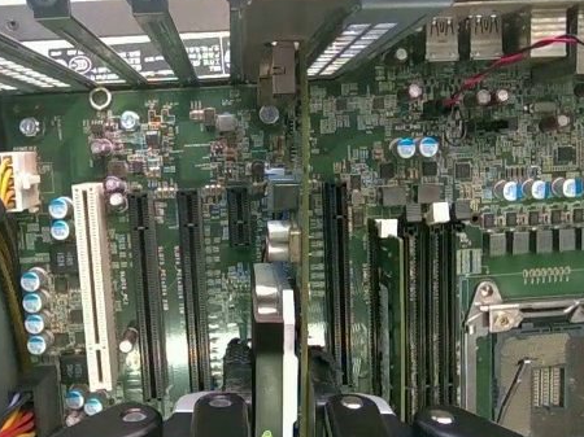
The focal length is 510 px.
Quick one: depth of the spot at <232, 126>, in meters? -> Approx. 0.213 meters.
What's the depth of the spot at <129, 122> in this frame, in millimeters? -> Approx. 208 millimeters.
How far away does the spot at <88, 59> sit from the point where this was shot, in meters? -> Approx. 0.150 meters.
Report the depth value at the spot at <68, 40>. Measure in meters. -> Approx. 0.120 meters.
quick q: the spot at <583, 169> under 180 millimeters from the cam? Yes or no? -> No.
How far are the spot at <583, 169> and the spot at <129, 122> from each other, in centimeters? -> Approx. 19.9 centimeters.
